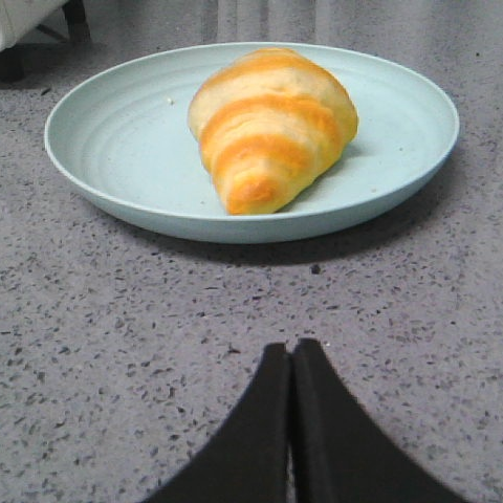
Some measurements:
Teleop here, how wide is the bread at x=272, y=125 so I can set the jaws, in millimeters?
Maybe 77 mm.
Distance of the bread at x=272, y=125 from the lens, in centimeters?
22.7 cm.
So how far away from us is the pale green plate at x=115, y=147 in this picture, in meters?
0.278 m, roughly.
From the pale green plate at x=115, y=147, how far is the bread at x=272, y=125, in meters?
roughly 0.101 m
